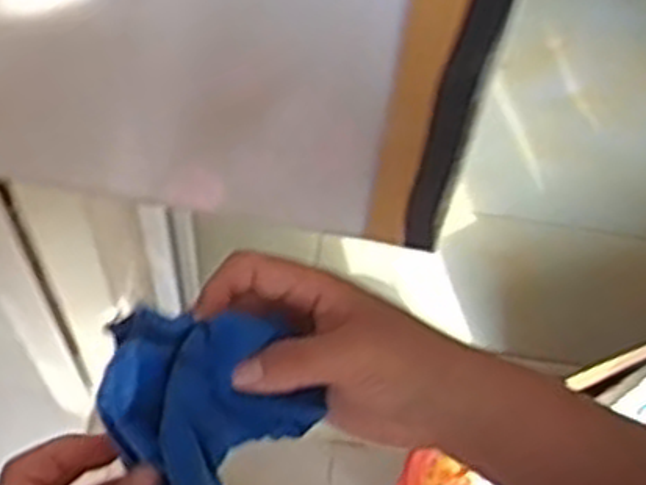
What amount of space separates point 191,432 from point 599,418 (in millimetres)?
174

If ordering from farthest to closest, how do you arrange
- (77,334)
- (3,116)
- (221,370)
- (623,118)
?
(623,118) > (77,334) > (3,116) > (221,370)

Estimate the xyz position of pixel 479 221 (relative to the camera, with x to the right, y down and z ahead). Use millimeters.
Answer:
(246, -33, 1661)

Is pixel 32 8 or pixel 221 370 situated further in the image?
pixel 32 8

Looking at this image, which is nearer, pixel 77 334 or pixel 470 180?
pixel 77 334

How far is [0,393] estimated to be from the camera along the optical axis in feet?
4.214

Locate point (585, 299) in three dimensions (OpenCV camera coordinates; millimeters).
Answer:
(423, 92, 1699)

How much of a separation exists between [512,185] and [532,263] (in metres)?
0.131

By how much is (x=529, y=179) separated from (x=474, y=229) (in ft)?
0.469

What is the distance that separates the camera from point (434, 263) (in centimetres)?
163.1

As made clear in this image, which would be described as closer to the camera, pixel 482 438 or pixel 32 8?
pixel 482 438

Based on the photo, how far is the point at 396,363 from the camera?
0.418 metres

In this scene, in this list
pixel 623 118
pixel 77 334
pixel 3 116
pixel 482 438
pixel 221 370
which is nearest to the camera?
pixel 221 370

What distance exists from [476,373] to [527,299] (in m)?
1.269

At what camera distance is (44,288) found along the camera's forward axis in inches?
41.68

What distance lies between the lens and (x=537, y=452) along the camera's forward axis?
1.444ft

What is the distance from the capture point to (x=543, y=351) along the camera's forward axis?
1657 mm

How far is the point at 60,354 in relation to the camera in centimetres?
119.4

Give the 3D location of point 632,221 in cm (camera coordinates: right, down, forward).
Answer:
(56.8, -3.9, 193.3)

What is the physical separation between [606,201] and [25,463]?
5.378 ft

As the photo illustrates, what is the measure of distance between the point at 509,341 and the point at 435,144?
3.429 feet

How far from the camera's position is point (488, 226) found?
1.665m

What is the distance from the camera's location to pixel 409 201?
2.341 ft
